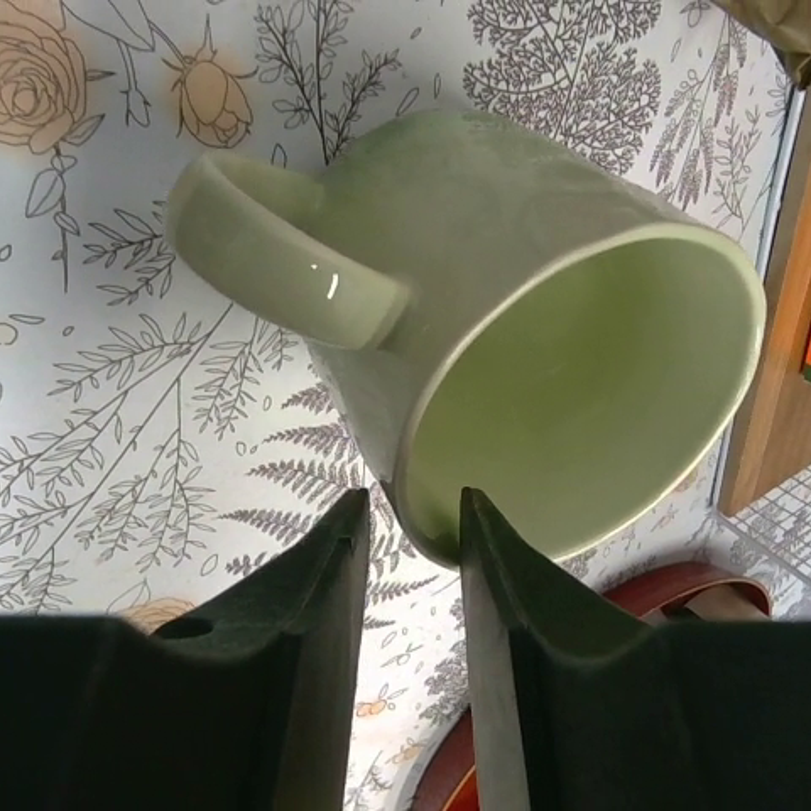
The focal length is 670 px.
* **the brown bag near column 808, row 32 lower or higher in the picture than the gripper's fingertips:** higher
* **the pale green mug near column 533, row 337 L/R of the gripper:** right
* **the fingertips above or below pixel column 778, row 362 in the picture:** below
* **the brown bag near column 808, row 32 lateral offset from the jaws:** right: 0.108 m
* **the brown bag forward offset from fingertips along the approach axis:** 0.116 m
